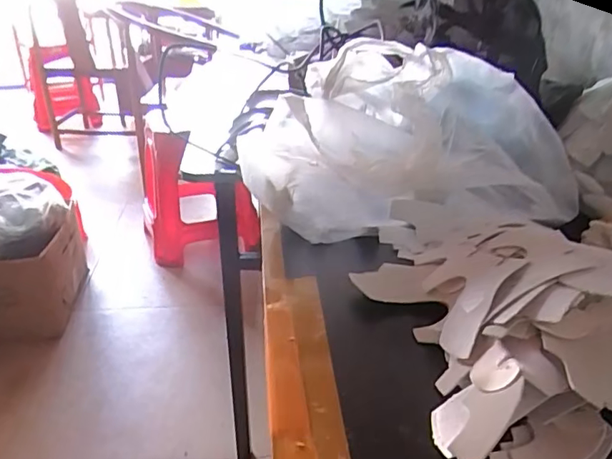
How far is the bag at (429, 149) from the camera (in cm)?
52.6
